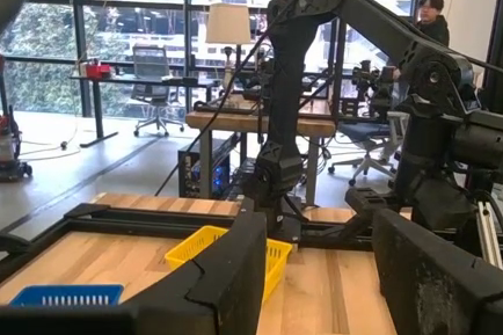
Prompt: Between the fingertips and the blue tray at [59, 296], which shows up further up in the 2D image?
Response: the fingertips

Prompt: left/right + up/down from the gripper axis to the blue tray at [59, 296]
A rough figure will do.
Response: left: 0.28 metres, down: 0.24 metres

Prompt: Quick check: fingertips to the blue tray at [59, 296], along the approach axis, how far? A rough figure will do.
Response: 0.25 metres

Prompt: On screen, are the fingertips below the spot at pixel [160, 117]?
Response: yes

